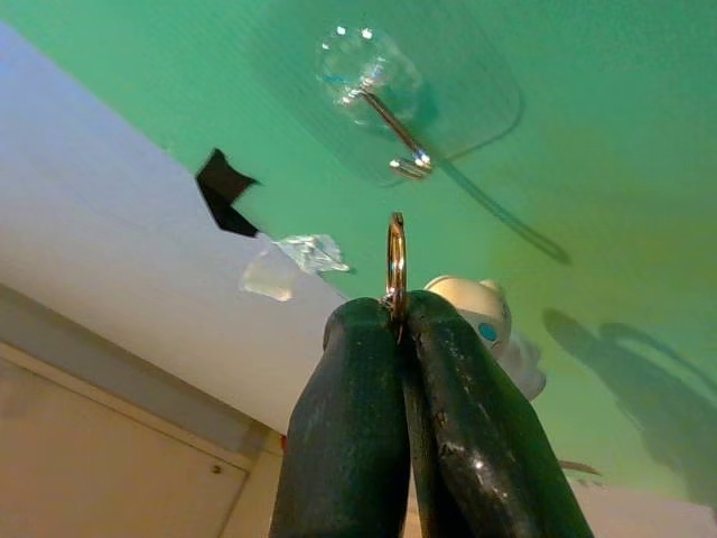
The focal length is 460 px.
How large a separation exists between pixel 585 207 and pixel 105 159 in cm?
21.3

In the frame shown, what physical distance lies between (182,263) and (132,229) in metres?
0.037

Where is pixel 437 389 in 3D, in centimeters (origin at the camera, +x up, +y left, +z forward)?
(-1.9, -1.2, 6.6)

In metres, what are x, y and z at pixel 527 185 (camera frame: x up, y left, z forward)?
(0.019, -0.043, 0.113)

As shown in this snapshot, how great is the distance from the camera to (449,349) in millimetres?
70

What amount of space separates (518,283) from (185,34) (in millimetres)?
123

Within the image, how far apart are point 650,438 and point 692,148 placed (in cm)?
16.7

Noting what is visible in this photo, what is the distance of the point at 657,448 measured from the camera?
0.679ft

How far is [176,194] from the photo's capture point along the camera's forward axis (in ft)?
0.700

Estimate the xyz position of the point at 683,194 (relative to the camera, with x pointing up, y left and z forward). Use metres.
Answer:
(0.015, -0.071, 0.096)

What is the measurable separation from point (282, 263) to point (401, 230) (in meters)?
0.120

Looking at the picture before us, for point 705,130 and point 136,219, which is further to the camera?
point 136,219

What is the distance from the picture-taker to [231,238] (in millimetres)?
225

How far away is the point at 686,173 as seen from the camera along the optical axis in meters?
0.092

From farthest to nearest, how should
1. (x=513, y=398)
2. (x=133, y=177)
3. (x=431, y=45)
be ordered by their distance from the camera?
(x=133, y=177), (x=431, y=45), (x=513, y=398)

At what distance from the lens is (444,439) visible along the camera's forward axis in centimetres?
6.0

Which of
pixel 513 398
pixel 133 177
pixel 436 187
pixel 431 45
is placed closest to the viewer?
pixel 513 398

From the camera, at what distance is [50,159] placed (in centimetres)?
25.4

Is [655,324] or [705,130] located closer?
[705,130]

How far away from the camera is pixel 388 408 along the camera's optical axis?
0.062 m

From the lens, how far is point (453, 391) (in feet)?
0.210
